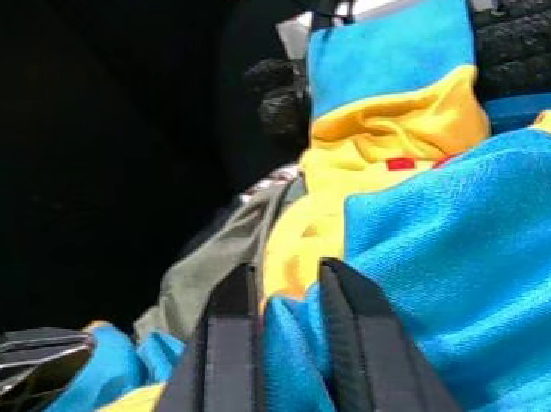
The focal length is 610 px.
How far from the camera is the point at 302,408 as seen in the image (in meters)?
0.085

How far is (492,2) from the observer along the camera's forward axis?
0.961 feet

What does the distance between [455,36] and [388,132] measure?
0.175 ft

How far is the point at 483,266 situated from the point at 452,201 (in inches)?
0.51

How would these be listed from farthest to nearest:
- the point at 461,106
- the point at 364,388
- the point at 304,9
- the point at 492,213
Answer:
1. the point at 304,9
2. the point at 461,106
3. the point at 492,213
4. the point at 364,388

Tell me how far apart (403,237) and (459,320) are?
0.018 meters

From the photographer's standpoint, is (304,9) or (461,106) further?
(304,9)

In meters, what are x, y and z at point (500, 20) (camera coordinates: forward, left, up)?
(0.286, -0.102, 0.085)

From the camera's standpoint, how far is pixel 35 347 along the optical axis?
0.197 metres

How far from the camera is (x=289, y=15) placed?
0.424 m

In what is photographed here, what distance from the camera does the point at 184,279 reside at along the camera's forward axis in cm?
28.7

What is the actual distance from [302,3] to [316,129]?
0.436ft

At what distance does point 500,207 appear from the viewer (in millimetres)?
112

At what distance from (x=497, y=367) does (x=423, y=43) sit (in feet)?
0.730

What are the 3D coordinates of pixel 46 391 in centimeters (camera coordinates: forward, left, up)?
(19.5, 7.6, -6.1)

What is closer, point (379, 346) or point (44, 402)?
point (379, 346)

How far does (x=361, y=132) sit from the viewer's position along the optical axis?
307 millimetres

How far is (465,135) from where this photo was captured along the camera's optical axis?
0.896 ft

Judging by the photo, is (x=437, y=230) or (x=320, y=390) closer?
(x=320, y=390)

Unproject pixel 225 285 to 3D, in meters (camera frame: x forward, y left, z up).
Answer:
(0.103, 0.009, -0.014)

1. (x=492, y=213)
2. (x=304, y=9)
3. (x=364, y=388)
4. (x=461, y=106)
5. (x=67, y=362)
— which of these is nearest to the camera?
(x=364, y=388)

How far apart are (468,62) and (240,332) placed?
22.9 cm

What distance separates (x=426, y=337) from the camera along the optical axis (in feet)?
0.365
